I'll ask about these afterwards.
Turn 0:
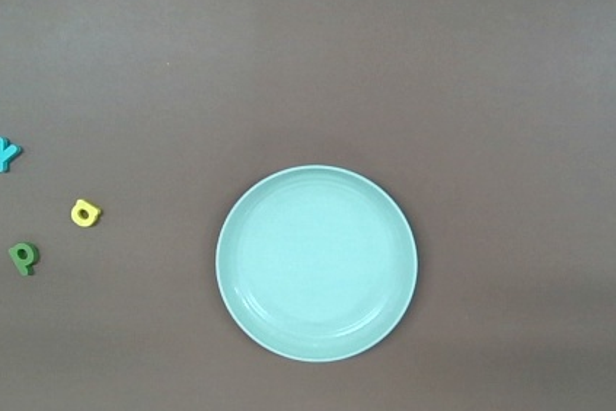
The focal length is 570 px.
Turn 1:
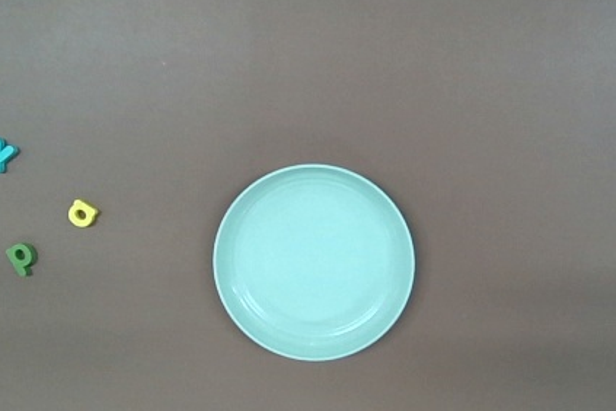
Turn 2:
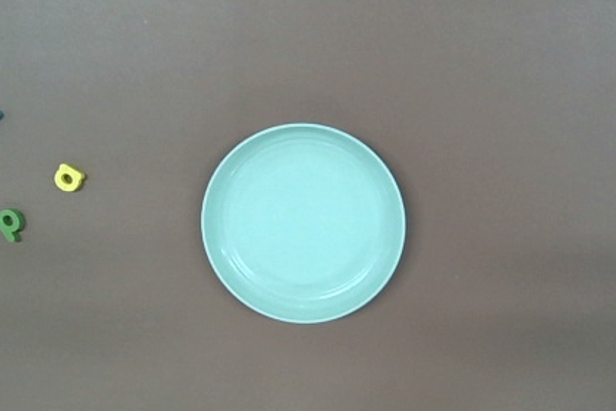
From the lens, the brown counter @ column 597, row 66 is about 52.7 cm away.
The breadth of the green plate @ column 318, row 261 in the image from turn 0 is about 20.0 cm.
